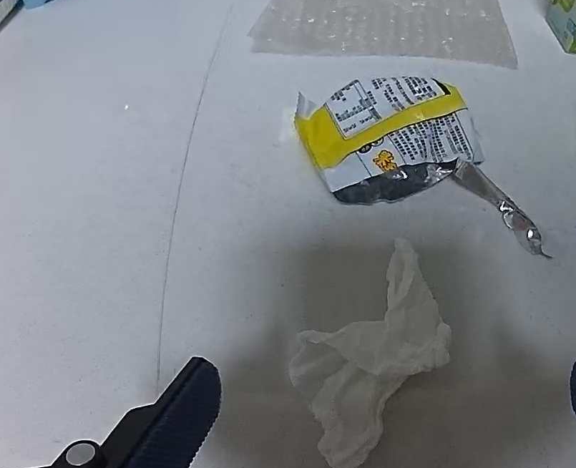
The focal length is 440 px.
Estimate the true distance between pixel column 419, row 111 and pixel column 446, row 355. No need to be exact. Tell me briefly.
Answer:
The 3D distance between pixel column 419, row 111 and pixel column 446, row 355 comes to 0.13 m.
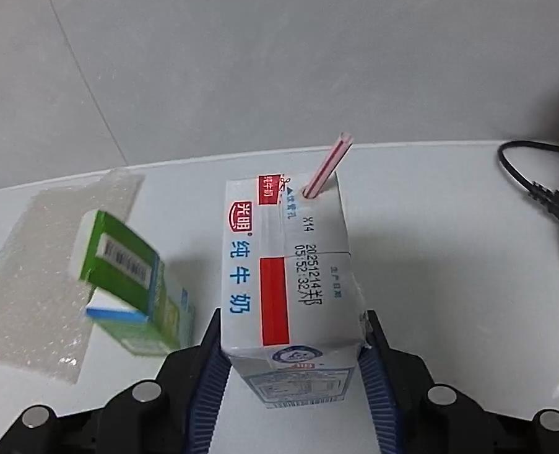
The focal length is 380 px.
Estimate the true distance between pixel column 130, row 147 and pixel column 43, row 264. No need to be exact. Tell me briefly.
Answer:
The 3D distance between pixel column 130, row 147 and pixel column 43, row 264 comes to 0.16 m.
